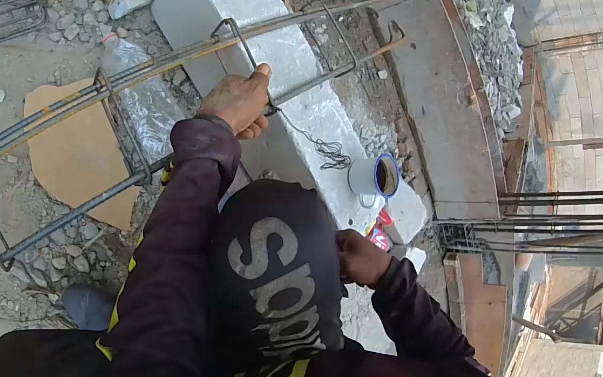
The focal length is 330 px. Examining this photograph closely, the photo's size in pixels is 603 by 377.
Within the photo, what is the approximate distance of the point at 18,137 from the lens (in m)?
0.27

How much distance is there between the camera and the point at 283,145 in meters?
0.56

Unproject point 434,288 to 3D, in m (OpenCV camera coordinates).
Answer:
(0.524, 0.380, 1.167)

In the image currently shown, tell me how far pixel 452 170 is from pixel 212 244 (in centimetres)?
94.2

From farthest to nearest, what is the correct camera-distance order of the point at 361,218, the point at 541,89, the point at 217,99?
the point at 541,89 → the point at 361,218 → the point at 217,99

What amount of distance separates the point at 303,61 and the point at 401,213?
589 mm

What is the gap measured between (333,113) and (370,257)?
278 millimetres

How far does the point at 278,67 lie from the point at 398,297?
0.40m

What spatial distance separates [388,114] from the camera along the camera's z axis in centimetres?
99.4

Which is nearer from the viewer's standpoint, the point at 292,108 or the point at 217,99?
the point at 217,99

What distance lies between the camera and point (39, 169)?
437mm

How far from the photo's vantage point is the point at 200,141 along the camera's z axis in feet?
0.95

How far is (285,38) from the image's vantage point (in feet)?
1.76

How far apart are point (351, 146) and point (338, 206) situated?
12.0cm

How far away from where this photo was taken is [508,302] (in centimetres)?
115.0

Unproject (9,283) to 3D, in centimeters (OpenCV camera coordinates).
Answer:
(-49.3, 17.8, 39.3)

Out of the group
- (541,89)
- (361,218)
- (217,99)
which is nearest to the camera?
(217,99)

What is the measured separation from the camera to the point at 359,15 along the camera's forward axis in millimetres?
906

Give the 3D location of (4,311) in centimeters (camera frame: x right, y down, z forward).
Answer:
(-50.5, 23.3, 37.7)

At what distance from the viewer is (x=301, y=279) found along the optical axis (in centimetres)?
25.9

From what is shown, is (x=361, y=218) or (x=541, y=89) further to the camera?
(x=541, y=89)

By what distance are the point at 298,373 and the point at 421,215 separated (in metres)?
0.84
